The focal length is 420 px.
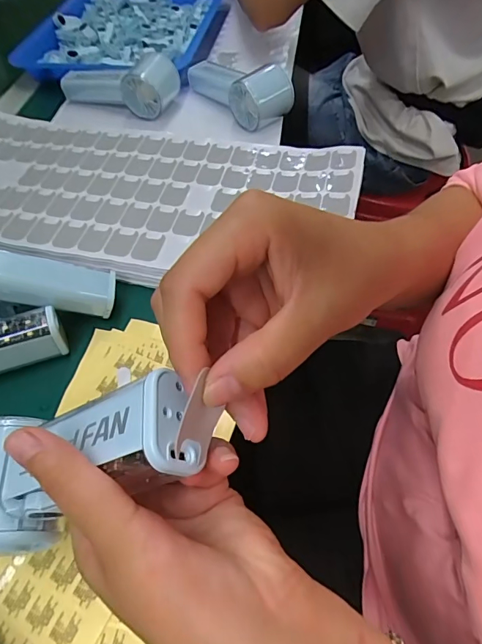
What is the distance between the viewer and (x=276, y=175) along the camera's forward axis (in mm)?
422

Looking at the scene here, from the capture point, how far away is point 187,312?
0.149 m

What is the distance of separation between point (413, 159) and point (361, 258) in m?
0.642

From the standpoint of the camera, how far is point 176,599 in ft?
0.440

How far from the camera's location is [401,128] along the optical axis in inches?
27.25

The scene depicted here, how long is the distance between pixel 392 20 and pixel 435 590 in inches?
24.99

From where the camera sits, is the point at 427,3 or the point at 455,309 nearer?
the point at 455,309

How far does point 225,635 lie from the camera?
0.132 meters

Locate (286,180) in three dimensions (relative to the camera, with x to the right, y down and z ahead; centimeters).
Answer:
(4.5, -14.2, 41.8)

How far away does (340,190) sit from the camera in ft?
1.290

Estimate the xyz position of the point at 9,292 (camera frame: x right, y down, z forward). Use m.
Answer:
(-0.176, -0.023, 0.318)

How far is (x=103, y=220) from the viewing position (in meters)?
0.401

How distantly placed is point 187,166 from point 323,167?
0.142 metres

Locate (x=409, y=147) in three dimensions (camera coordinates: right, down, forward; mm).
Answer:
(282, -293, 701)

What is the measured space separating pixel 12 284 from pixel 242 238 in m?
0.238

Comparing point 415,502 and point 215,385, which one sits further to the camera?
point 415,502

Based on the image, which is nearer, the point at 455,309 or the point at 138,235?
the point at 455,309

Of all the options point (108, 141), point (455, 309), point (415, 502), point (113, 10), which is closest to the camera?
point (455, 309)

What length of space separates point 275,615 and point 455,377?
0.133m

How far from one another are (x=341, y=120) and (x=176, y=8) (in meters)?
0.341

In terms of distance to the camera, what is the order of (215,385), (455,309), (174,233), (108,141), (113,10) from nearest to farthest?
(215,385) → (455,309) → (174,233) → (108,141) → (113,10)

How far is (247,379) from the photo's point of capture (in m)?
0.153

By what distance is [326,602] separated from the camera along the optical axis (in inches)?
6.15
